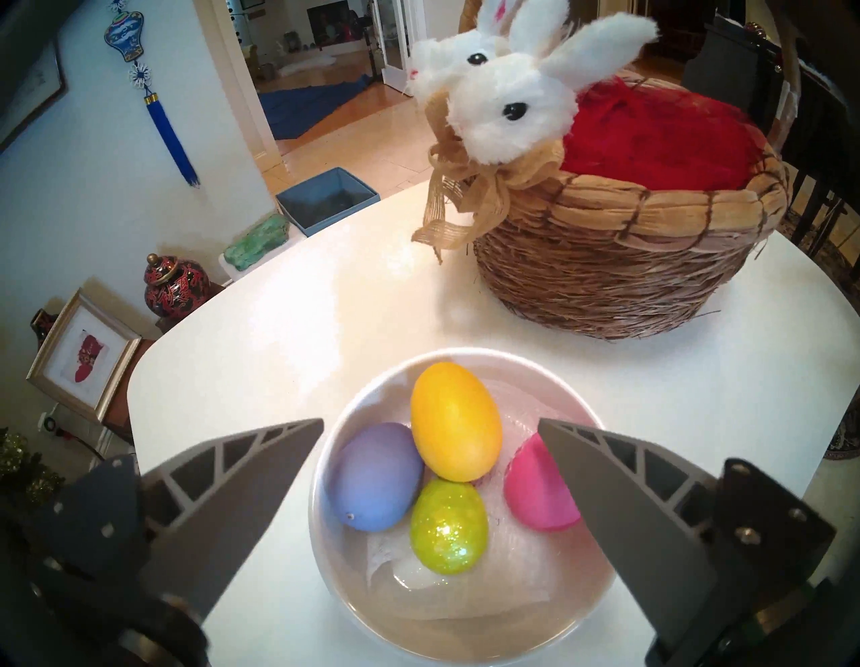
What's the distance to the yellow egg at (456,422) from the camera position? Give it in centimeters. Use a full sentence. From where the picture was taken, the yellow egg at (456,422) is about 13.7 centimeters away.
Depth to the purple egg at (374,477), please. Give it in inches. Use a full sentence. Along the camera's viewing axis, the purple egg at (374,477) is 5.2 inches out.
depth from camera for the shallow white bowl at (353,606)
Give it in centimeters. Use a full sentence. The shallow white bowl at (353,606) has a depth from the camera of 11.0 centimeters.
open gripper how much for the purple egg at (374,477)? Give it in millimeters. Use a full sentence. The physical width of the purple egg at (374,477) comes out to 39 millimeters.
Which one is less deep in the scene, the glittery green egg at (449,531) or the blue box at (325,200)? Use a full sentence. Of the glittery green egg at (449,531) and the blue box at (325,200), the camera is closer to the glittery green egg.
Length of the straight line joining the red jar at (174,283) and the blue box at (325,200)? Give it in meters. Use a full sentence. The red jar at (174,283) and the blue box at (325,200) sit about 0.784 meters from each other.
